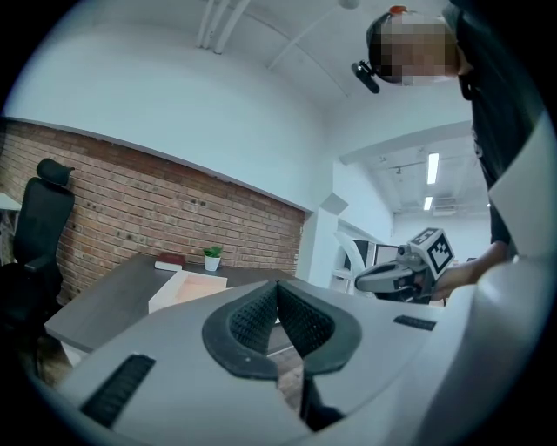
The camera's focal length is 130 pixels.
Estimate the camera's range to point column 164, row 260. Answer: About 61.0 cm.
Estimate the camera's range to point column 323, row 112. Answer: About 176.6 cm.
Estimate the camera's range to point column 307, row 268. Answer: About 133.6 cm.
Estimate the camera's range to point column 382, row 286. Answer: About 17.0 cm.
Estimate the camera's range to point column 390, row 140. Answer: About 97.2 cm.
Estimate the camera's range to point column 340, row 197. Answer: About 138.9 cm.
